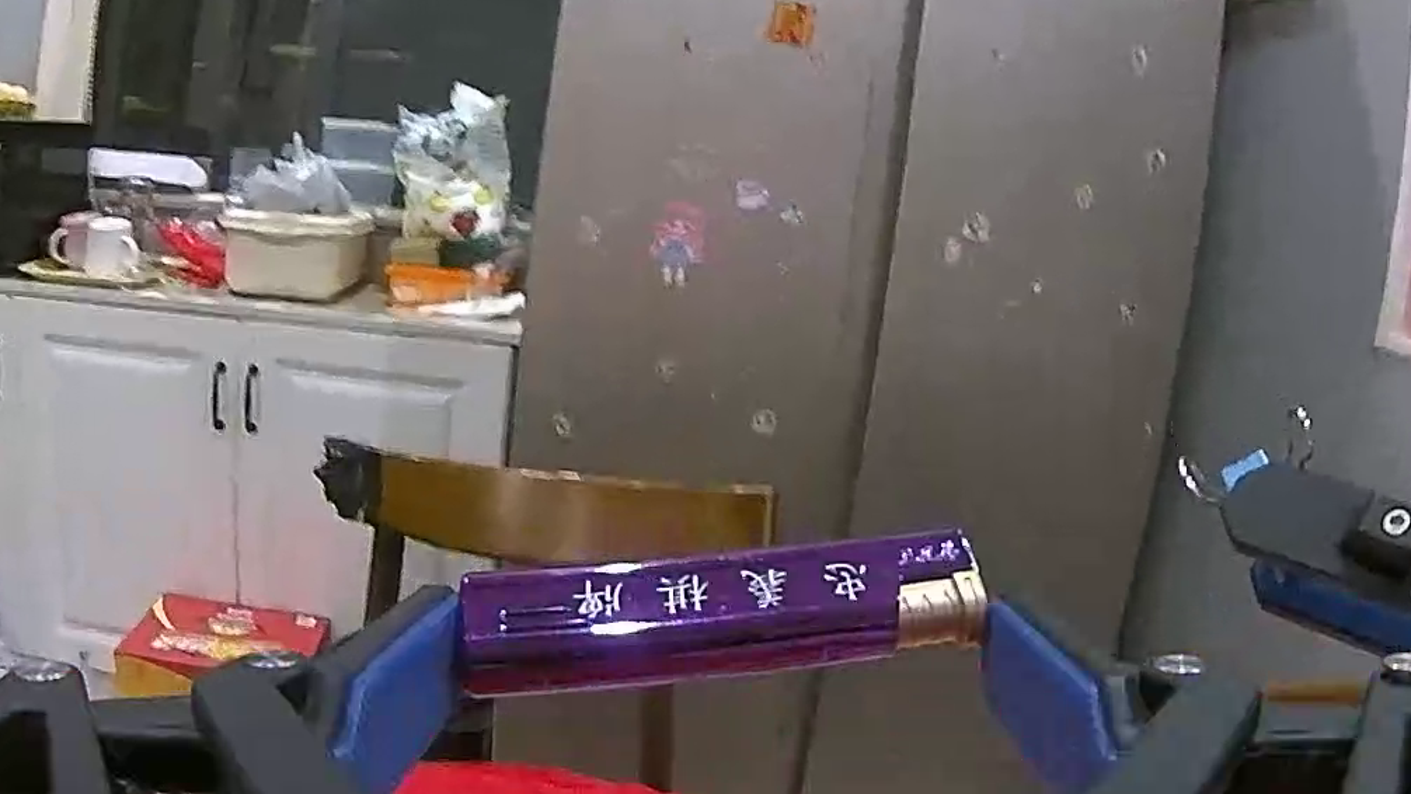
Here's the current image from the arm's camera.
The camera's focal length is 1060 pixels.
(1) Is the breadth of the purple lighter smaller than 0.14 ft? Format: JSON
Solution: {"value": true}
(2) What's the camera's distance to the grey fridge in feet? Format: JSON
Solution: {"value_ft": 4.4}
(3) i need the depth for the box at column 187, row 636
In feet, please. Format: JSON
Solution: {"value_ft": 5.0}
